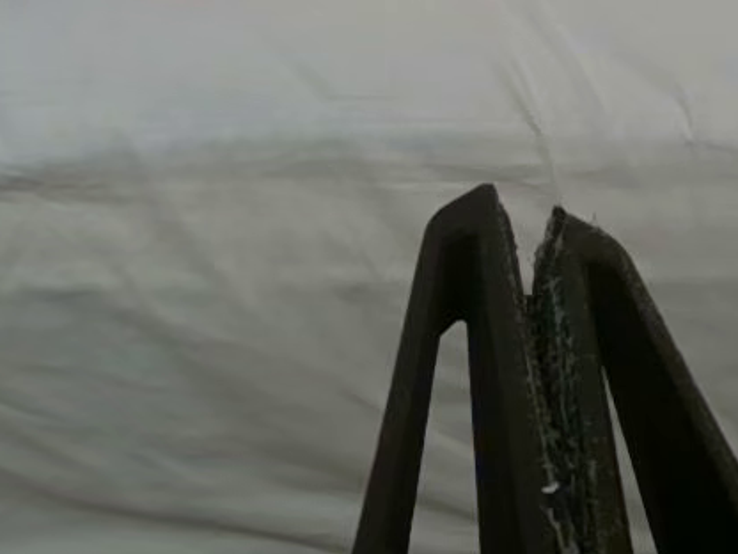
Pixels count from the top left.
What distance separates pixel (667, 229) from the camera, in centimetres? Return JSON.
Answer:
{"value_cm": 46.5}
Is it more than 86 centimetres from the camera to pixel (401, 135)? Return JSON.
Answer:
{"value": false}
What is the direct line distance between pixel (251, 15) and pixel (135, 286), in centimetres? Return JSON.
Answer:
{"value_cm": 13.3}
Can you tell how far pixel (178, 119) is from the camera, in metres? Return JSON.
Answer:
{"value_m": 0.485}
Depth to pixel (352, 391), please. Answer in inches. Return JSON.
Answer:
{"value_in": 20.0}
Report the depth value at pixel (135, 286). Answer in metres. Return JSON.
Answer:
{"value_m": 0.497}
